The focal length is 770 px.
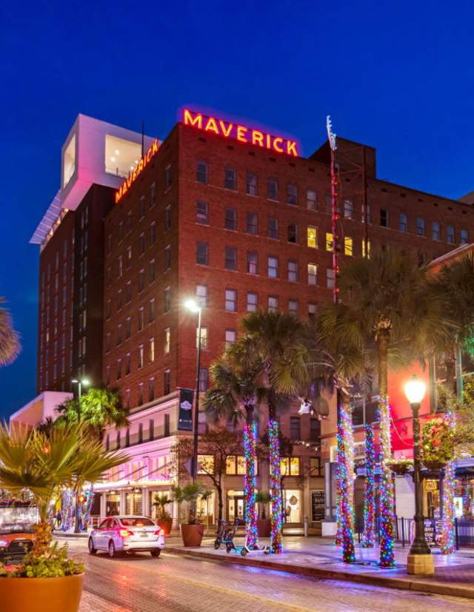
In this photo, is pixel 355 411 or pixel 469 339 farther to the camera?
pixel 355 411

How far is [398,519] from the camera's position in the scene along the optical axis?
109 feet

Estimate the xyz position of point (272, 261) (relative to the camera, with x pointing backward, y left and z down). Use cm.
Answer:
(-6738, -313, -388)

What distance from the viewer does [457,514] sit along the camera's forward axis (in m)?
30.3

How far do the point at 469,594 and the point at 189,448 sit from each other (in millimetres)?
40211

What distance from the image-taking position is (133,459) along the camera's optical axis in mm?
68188

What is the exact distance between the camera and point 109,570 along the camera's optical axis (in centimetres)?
2273

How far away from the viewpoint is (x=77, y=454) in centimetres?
1016

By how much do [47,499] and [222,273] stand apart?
2127 inches

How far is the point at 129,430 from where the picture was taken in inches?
2808

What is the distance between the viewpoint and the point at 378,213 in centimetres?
7419

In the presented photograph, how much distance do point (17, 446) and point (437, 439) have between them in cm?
1637

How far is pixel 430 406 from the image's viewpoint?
33250mm

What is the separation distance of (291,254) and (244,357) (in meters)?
38.8

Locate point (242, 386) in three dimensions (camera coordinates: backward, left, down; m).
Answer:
(-31.50, -0.23, 3.29)

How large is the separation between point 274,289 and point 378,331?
4416 cm

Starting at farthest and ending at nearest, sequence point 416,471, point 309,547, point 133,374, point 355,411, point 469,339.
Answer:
1. point 133,374
2. point 355,411
3. point 309,547
4. point 469,339
5. point 416,471

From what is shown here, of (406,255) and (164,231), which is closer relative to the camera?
(406,255)

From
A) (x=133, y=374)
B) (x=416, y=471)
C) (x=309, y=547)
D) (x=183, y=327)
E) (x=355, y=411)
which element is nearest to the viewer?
(x=416, y=471)

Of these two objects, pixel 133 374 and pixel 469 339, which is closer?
pixel 469 339

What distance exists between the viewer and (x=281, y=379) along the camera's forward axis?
83.7 ft

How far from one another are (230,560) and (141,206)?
48.8 m

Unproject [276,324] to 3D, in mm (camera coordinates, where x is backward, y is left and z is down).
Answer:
(-28922, -1484, 694)
